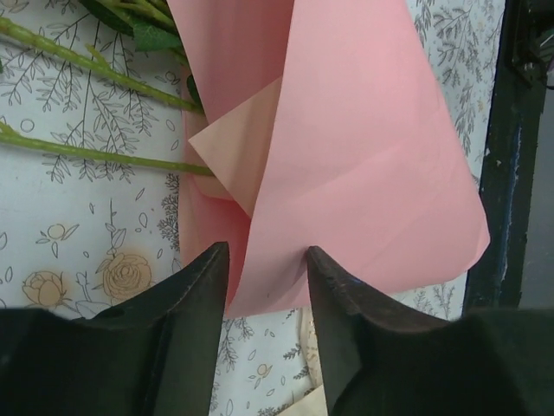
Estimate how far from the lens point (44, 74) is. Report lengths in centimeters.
17.3 centimeters.
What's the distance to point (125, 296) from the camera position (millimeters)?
193 millimeters.
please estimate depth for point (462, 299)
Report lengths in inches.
14.6 inches.
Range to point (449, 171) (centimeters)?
20.9 centimeters.
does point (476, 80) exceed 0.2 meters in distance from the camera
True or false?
True.
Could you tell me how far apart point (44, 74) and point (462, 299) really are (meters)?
0.419 meters.
